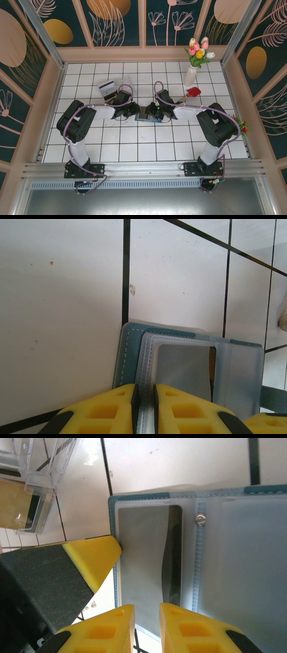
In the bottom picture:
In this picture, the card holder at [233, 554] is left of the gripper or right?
right
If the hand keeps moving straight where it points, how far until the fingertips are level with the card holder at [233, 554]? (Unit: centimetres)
1.2
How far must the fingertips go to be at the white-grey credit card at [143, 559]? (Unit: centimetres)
4.2
